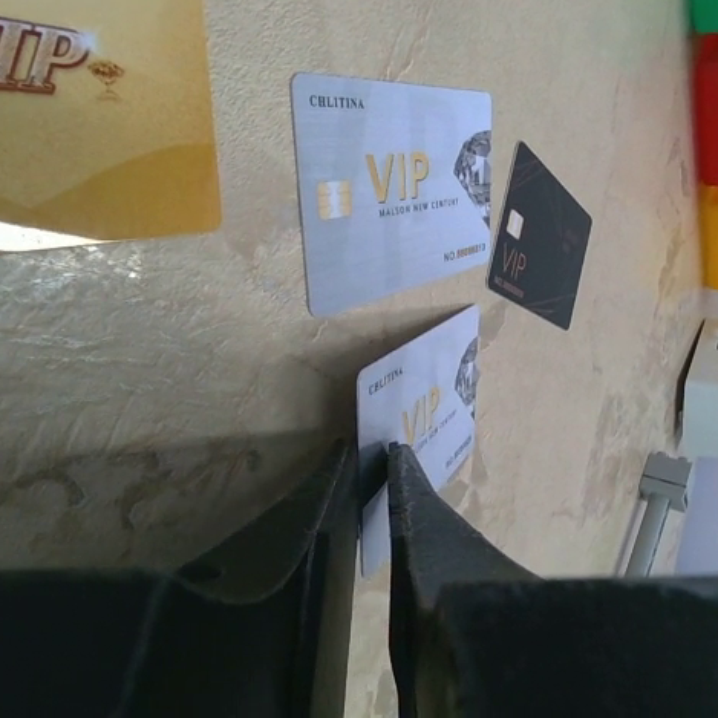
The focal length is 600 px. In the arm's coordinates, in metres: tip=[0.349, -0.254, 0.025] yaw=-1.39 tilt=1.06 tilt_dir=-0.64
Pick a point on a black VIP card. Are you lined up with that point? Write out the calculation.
Black VIP card: at (542, 234)
Spot straight below the gripper: (333, 442)
Error right in the picture: about 0.119 m
Error up in the picture: about 0.052 m
Picture right, in the arm's axes = (cos(yaw), sin(yaw)) = (cos(-1.39), sin(-1.39)) = (0.180, -0.984)
Picture up, in the arm's axes = (-sin(yaw), cos(yaw)) = (0.984, 0.180)
Move = error right * picture right + error up * picture up = 0.119 * (0.180, -0.984) + 0.052 * (0.984, 0.180) = (0.073, -0.108) m
New position = tip + move = (0.349, -0.254) + (0.073, -0.108) = (0.422, -0.362) m
Length of the move = sqrt(0.073^2 + (-0.108)^2) = 0.130 m
Lined up (within 0.02 m)? 0.130 >= 0.02, so no
